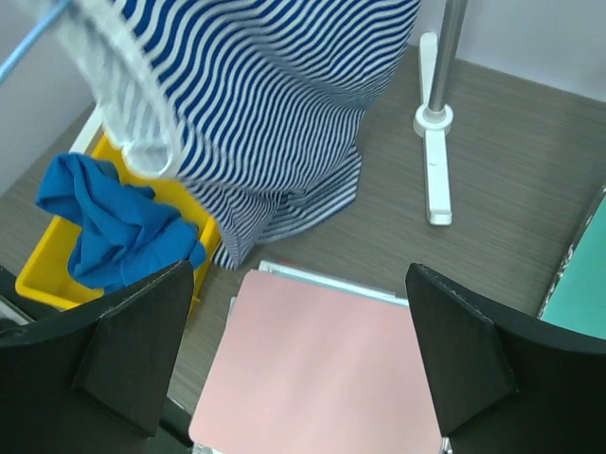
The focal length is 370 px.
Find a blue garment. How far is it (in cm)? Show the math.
Pixel: (133, 235)
Edges: (82, 283), (143, 186)
Size in the image = √((143 - 82)² + (283 - 186)²) = 115 px
Real size ≈ 16.2 cm
Depth = focal length × real size / size in the image = 370 × 16.2 / 115 = 52.1 cm
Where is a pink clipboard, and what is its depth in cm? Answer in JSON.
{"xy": [316, 371], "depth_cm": 44.7}
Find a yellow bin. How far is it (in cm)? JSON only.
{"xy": [44, 281], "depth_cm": 52.9}
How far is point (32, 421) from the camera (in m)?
0.066
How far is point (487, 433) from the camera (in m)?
0.085
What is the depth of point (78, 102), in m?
0.710
